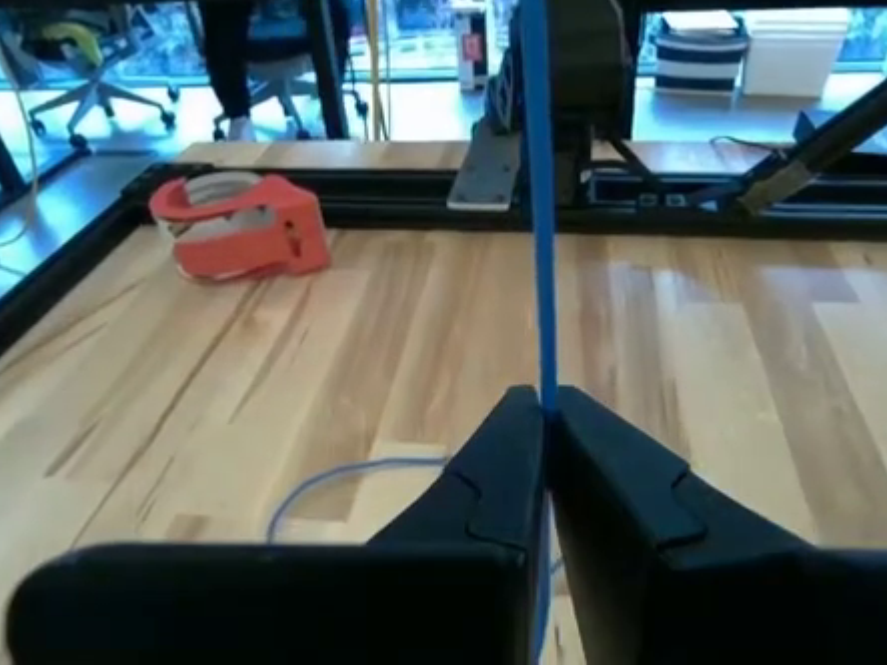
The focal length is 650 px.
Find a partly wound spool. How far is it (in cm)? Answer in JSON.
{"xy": [243, 221], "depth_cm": 46.2}
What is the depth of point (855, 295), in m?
0.430
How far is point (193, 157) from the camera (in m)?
0.676
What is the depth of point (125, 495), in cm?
33.3
